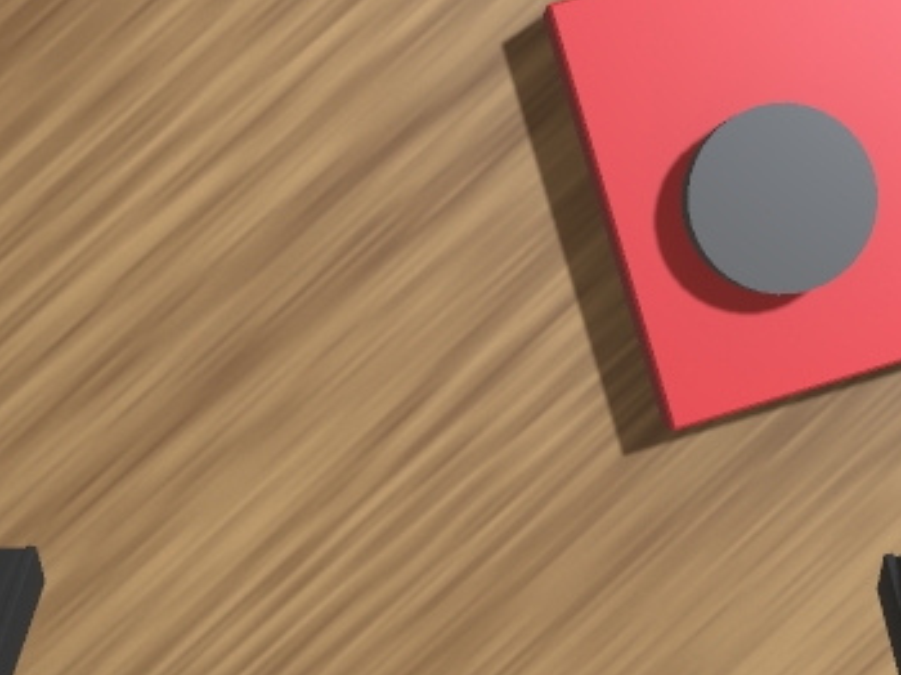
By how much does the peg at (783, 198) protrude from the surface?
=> ~0.6 centimetres
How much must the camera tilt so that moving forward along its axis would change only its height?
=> ~3 degrees
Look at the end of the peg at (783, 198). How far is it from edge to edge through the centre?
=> ~2.6 centimetres
